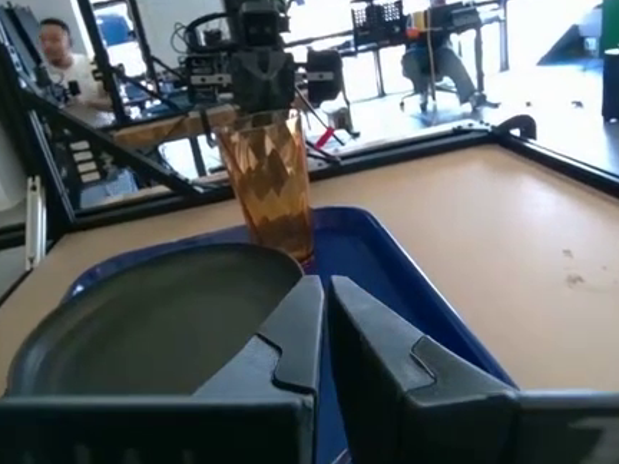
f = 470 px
**how much further is the point at (510, 123) than the amber cup at (268, 195) from the cam
(in cm) Just the number.**
31.0

**how far between the amber cup at (268, 195) and the plate at (149, 311)
(in cm) Just the number.**
16.6

**How far apart are the point at (169, 448) and the point at (387, 393) in real space, point to point? (in cm) Just the number.**
3.9

**Tell me the distance from the viewpoint to the plate at (149, 311). (in cm) Just the number.**
46.1

**Is the point at (169, 448) more in the foreground than the point at (387, 393)? (yes/no)**
Yes.

**What's the depth of the point at (252, 29) in this frame? (in cm) Just the number.**
54.2

